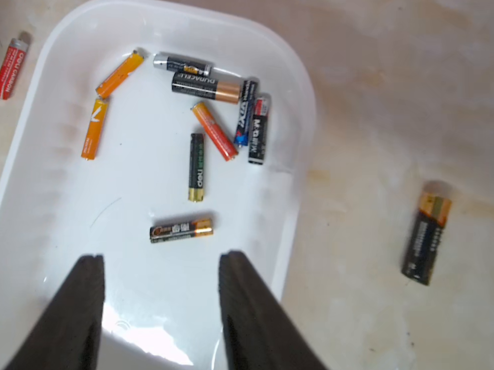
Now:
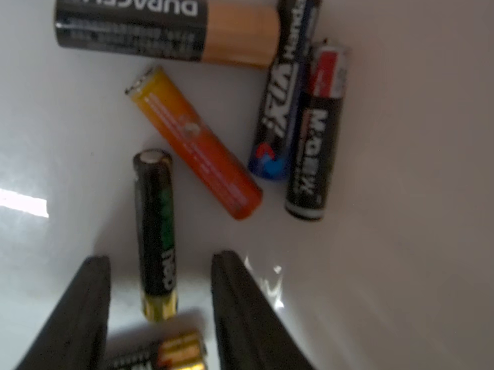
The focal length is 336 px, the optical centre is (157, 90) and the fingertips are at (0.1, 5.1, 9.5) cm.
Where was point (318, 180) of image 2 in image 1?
[258, 147]
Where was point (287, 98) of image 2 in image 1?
[244, 114]
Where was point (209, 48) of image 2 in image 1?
[217, 94]
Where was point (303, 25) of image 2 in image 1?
[249, 89]
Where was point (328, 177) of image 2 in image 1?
[263, 147]
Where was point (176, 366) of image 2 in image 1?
[199, 227]
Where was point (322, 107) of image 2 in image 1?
[258, 118]
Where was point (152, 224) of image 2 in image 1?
[195, 156]
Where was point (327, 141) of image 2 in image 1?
[261, 132]
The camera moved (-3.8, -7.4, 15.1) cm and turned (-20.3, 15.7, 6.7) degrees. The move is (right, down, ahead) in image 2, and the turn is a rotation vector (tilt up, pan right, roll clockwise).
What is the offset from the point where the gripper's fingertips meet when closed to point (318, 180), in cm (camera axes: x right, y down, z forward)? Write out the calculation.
Same point in image 1: (258, 147)
Lens distortion: small
Corrected for the turn = (258, 147) rotated by (20.3, -15.7, -6.7) degrees = (161, 20)
Disparity in y = 20 − 180 = -160 px
Pixels from centre = 20 − 90 = -70 px
Depth = (focal length × move down − pixels from centre × move ahead) / disparity = (336 × (-7.4) − (-70) × 15.1) / (-160) = (-2486.4 − (-1057)) / (-160) = -1429.4 / (-160) = 8.9 cm
Right of the camera ≈ 4.3 cm
Down from the camera ≈ 2.2 cm
From the fingertips = (right, down, depth) − fingertips = (4.3, 2.2, 8.9) − (0.1, 5.1, 9.5) = (4.2, -2.9, -0.6) cm
Between the fingers? no
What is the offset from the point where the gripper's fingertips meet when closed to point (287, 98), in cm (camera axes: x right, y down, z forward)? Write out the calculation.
Same point in image 1: (244, 114)
Lens distortion: small
Corrected for the turn = (244, 114) rotated by (20.3, -15.7, -6.7) degrees = (146, -12)
Disparity in x = 146 − 287 = -141 px
Pixels from centre = 146 − 157 = -11 px
Depth = (focal length × move right − pixels from centre × move ahead) / disparity = (336 × (-3.8) − (-11) × 15.1) / (-141) = (-1276.8 − (-166.1)) / (-141) = -1110.7 / (-141) = 7.9 cm
Right of the camera = (x − centre x) × depth / focal length = (287 − 157) × 7.9 / 336 = 3.1 cm
Down from the camera = (y − centre y) × depth / focal length = (98 − 90) × 7.9 / 336 = 0.2 cm
From the fingertips = (right, down, depth) − fingertips = (3.1, 0.2, 7.9) − (0.1, 5.1, 9.5) = (3.0, -4.9, -1.6) cm
Between the fingers? no
